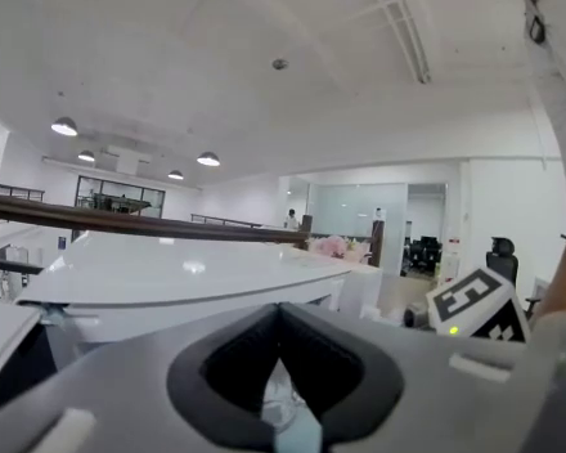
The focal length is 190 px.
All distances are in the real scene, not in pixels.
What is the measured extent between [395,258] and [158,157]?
751.7 centimetres

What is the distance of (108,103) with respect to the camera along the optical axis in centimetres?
312.1

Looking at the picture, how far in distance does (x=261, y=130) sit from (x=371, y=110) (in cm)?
274.3

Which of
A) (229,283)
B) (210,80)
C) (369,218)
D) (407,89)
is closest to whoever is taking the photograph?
(229,283)

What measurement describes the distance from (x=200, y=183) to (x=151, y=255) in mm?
6653

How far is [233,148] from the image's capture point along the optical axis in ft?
17.479

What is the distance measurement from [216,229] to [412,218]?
7000mm

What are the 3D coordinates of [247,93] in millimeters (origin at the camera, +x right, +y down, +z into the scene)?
(-695, -2695, 3357)

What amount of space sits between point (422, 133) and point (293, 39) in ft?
7.284

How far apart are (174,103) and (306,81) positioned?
119.60 inches

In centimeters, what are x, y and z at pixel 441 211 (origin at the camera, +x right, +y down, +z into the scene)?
(521.4, -39.9, 539.8)

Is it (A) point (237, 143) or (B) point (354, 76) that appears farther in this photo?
(A) point (237, 143)

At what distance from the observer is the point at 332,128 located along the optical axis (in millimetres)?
3294

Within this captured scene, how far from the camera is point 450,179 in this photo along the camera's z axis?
3.393 meters

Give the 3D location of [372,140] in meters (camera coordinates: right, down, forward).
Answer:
(1.463, -1.362, 2.818)

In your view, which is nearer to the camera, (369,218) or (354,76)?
(354,76)

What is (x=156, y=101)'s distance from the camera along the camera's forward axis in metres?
3.402

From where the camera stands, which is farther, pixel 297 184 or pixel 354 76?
pixel 297 184

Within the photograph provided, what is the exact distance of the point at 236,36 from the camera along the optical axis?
6.593 feet

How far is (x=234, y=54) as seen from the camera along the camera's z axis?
7.780ft

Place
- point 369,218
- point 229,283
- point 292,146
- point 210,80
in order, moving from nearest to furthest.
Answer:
point 229,283
point 210,80
point 292,146
point 369,218

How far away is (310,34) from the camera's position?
188.7 centimetres

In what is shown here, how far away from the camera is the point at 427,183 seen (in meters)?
3.713
